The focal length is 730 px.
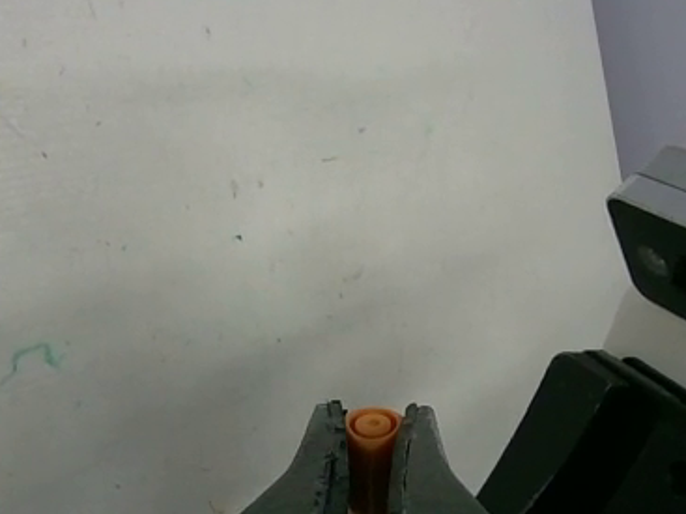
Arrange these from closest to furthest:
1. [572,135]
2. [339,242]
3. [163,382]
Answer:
[163,382]
[339,242]
[572,135]

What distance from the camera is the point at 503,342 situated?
46.7cm

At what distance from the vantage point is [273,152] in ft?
1.098

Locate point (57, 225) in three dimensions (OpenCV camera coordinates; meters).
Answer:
(-0.095, -0.010, 0.257)

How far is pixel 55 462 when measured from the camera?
0.246m

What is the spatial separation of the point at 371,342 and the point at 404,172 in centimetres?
9.9

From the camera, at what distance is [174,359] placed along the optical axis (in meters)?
0.284

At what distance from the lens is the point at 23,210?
0.249 metres

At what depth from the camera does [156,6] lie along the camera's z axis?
0.296m

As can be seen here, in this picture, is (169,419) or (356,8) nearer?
(169,419)

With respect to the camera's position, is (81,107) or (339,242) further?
(339,242)

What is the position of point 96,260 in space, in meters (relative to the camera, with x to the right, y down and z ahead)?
(-0.085, 0.002, 0.266)

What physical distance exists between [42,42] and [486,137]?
29.1 cm

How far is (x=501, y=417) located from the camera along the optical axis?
1.495 ft

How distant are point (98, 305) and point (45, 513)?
0.070 metres

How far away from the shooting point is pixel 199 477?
286 millimetres

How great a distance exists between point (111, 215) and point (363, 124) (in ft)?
0.507

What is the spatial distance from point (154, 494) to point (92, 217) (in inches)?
4.01

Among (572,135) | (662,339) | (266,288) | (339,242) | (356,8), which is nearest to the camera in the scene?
(662,339)

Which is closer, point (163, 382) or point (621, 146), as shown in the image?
point (163, 382)

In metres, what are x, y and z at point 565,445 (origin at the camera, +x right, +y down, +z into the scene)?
(0.058, 0.049, 0.182)

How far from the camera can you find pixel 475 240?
45.4 centimetres

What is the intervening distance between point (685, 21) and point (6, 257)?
607mm
